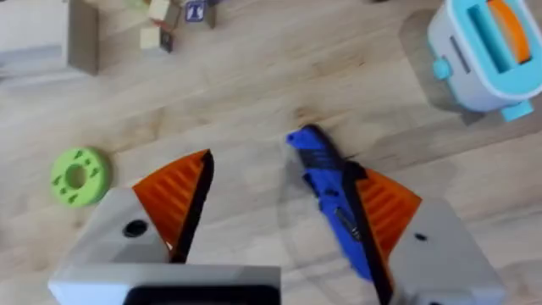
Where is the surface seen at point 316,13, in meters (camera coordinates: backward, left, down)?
(-0.427, -0.057, -0.185)

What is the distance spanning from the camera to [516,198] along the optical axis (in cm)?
36.9

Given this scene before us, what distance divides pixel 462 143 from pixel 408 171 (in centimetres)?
7.3

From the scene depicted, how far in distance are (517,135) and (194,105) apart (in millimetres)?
420

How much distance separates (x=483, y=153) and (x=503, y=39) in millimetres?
143

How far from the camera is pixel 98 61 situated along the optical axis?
0.487 meters

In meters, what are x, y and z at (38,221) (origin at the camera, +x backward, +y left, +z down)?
(-0.487, 0.372, 0.116)

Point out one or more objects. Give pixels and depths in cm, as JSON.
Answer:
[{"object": "screwdriver", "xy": [334, 199], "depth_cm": 36.8}]

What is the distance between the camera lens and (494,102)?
0.317 meters

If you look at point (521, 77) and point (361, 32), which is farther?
point (361, 32)

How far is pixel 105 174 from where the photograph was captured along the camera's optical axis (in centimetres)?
45.7

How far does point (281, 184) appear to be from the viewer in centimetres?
42.1

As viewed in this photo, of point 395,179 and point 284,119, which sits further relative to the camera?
point 284,119

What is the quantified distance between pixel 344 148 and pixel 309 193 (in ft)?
0.247

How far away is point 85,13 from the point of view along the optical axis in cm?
46.9

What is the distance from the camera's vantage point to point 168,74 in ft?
1.520

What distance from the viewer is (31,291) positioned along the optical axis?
1.577ft

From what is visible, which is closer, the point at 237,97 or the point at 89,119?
the point at 237,97
